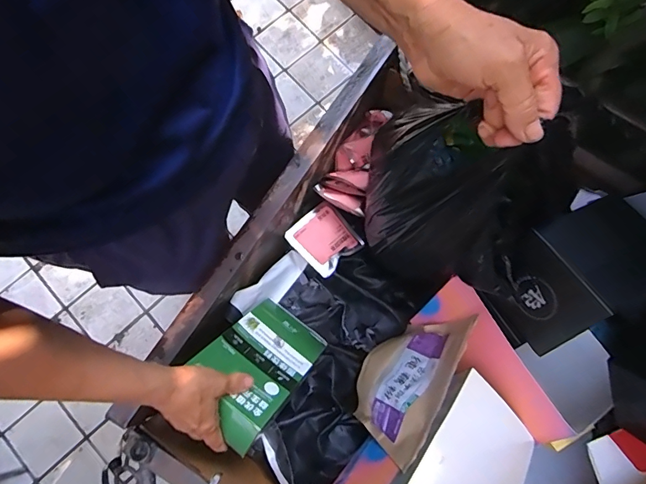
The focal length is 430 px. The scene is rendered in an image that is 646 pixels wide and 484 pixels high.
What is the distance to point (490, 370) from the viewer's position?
506 millimetres

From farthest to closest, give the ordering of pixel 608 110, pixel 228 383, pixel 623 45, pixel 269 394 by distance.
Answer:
pixel 623 45
pixel 608 110
pixel 269 394
pixel 228 383

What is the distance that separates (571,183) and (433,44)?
423 mm

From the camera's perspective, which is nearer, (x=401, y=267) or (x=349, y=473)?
(x=349, y=473)

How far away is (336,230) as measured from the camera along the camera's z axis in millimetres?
736

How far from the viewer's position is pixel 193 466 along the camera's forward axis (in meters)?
0.540

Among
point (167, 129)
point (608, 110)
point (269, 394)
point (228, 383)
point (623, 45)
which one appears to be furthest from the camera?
point (623, 45)

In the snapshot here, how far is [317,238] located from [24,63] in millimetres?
545

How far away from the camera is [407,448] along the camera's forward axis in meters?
0.452

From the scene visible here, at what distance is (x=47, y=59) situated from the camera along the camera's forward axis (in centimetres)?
20.1

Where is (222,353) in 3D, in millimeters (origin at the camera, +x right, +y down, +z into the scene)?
(-133, 148, 564)

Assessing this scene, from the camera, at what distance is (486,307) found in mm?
509

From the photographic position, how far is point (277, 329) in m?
0.647

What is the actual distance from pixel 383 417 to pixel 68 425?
102.8cm

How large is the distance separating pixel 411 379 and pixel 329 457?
185 millimetres

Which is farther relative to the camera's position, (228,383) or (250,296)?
(250,296)

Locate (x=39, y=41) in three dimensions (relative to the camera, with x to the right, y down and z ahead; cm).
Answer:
(-12.8, -9.1, 19.3)

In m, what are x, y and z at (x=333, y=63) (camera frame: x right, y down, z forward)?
(0.035, -0.608, 1.449)

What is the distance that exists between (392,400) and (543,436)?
173 mm

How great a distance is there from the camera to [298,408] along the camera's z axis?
0.654 m

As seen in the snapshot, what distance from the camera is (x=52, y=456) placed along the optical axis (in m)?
1.146

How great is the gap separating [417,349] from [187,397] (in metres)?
0.304

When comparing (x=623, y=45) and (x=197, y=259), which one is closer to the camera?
(x=197, y=259)
